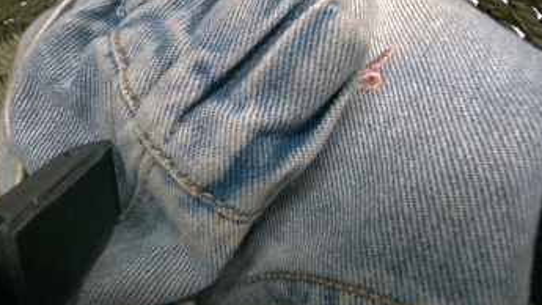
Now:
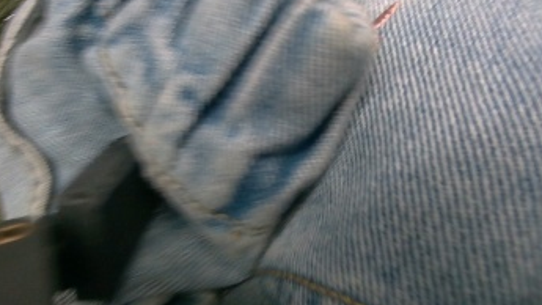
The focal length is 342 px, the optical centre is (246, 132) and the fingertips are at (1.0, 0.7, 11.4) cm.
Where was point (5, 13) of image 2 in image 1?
[6, 16]
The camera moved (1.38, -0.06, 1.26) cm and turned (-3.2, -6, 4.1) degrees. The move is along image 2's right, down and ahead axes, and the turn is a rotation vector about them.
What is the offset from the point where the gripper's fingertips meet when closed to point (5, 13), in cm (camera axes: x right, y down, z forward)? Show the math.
Same point in image 1: (6, 16)
Lens distortion: small
Corrected for the turn = (6, 16) rotated by (3.2, 6, -4.1) degrees = (44, 18)
Shift in x = 44 - 5 = 39 px
Pixels from centre = 44 - 246 = -202 px
Depth = (focal length × move right - pixels from centre × move ahead) / shift = (342 × 1.38 - (-202) × 1.26) / 39 = (471.96 - (-254.52)) / 39 = 726.48 / 39 = 18.6 cm
Right of the camera ≈ -13.3 cm
Down from the camera ≈ -6.6 cm
Offset = (right, down, depth) - fingertips = (-13.3, -6.6, 18.6) - (1.0, 0.7, 11.4) = (-14.3, -7.3, 7.2) cm
Would the fingertips close on that exact spot? no
